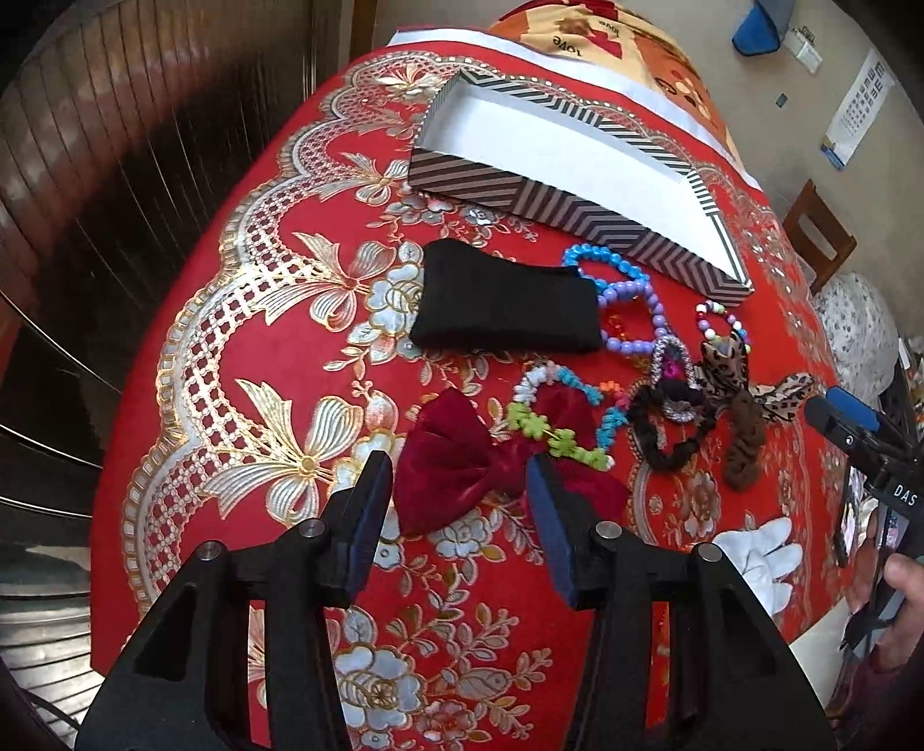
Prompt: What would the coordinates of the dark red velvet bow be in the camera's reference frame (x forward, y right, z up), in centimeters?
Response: (15.0, 0.0, -3.6)

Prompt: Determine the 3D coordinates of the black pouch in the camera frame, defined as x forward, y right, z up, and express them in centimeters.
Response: (17.4, 2.3, 3.6)

